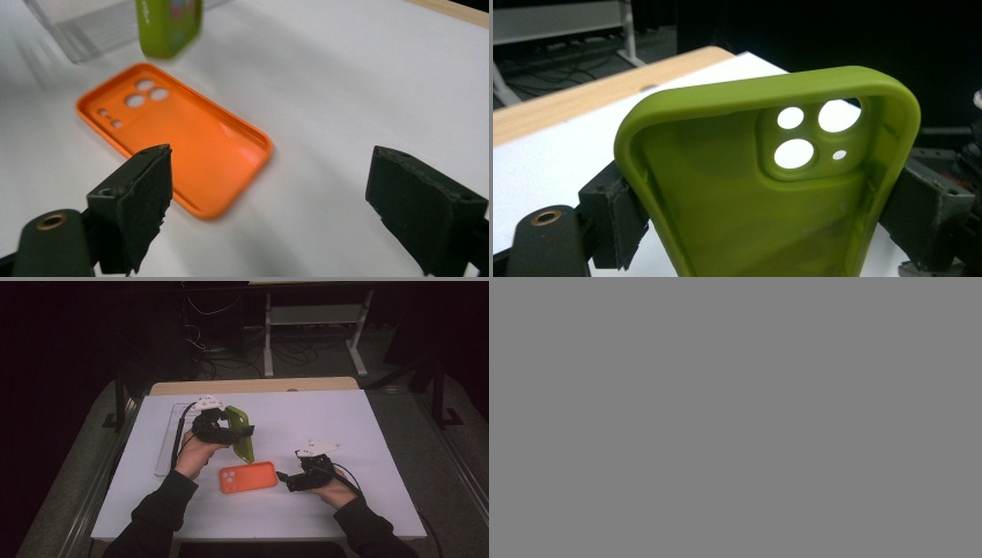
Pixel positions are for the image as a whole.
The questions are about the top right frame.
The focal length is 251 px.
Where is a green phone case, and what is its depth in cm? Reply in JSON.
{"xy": [770, 190], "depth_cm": 8.3}
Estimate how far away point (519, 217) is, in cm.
22.2
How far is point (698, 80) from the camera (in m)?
0.44
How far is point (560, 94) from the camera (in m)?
0.39
